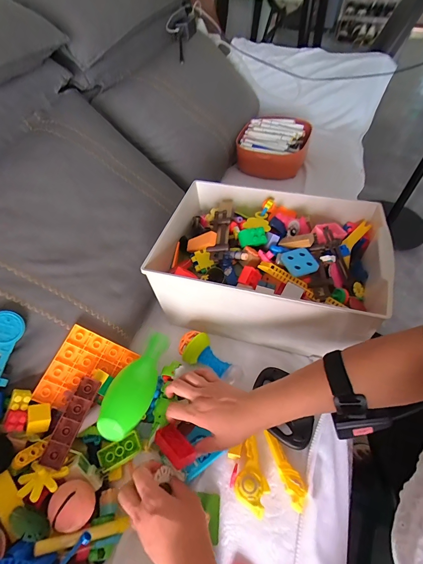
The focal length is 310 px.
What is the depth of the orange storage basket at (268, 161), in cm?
105.8
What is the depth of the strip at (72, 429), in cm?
45.7
